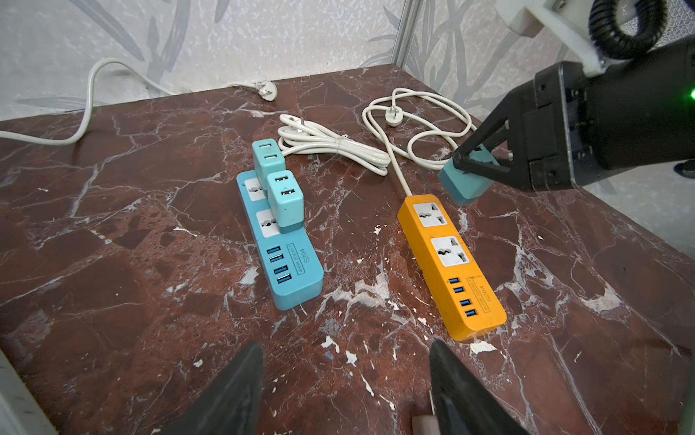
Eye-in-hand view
Find the left/right offset of the teal plug at pixel (269, 159) relative to the tips of the gripper.
Answer:
3.1 inches to the left.
Find the left/right offset of the blue power strip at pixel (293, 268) relative to the tips of the gripper.
Answer:
2.0 inches to the left.
With 4 inches more along my pointing direction, would I still be short of the teal plug at pixel (269, 159)?
Answer:
Yes.
How far is the teal plug at pixel (269, 159) from the tool's pointing line, up or down, in the wrist camera image?
Answer:
0.9 inches up.
how much further forward from fingertips to the blue power strip
Answer:
~4.9 inches.
